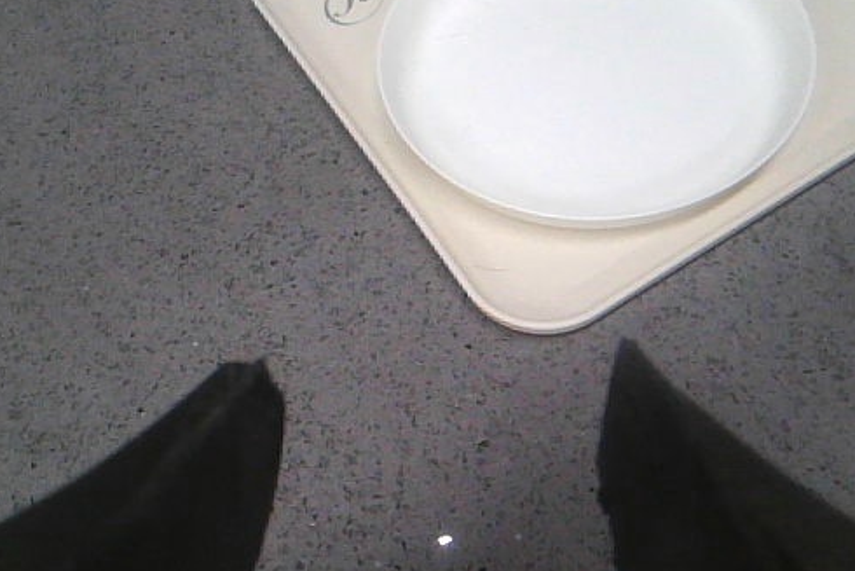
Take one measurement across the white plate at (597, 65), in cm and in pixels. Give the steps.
Actual span ≈ 18.1 cm
Edges: (379, 65), (813, 65)
Span in the image = 813 - 379 = 434 px
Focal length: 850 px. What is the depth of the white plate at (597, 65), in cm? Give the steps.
Depth = focal length × actual span / span in the image = 850 × 18.1 / 434 = 35.4 cm
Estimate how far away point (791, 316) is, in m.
0.311
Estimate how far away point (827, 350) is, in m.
0.302
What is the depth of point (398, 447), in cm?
30.1
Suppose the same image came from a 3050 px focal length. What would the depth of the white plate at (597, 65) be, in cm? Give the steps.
Depth = focal length × actual span / span in the image = 3050 × 18.1 / 434 = 127.2 cm
